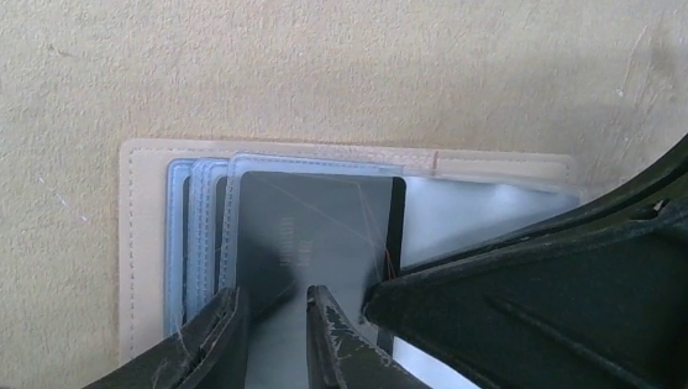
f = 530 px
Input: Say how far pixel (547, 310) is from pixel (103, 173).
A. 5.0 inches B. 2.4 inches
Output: A. 5.0 inches
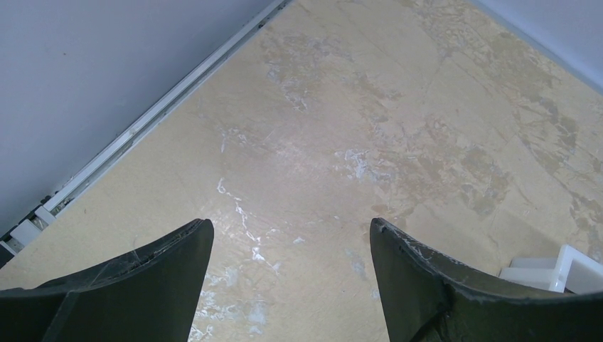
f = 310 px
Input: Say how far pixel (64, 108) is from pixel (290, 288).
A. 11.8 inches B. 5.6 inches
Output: A. 11.8 inches
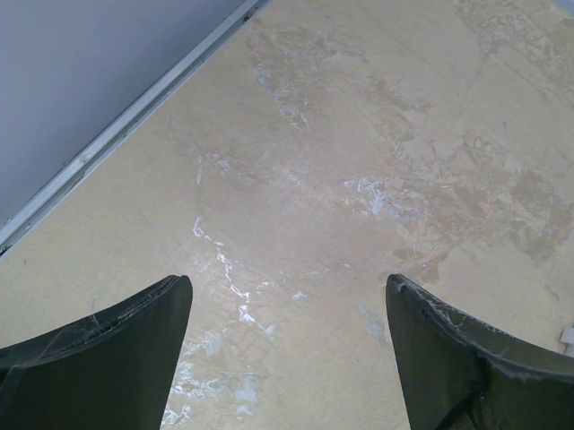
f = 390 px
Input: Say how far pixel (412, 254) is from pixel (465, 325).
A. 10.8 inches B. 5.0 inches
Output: A. 10.8 inches
